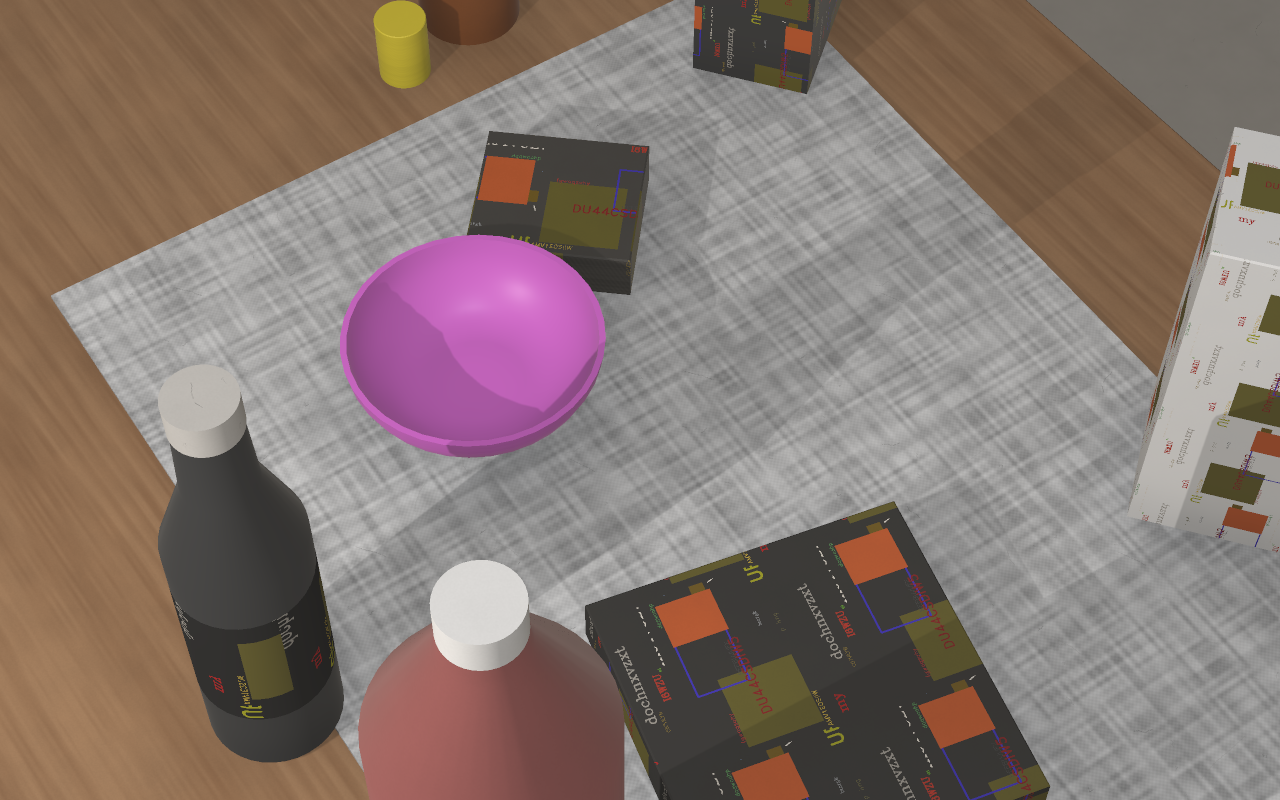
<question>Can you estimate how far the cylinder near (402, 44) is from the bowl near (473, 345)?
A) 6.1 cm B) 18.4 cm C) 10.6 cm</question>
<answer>B</answer>
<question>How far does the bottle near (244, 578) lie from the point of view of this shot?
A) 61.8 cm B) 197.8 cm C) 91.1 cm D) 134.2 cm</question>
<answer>C</answer>
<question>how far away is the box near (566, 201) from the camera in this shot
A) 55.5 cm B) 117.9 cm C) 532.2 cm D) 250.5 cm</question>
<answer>B</answer>
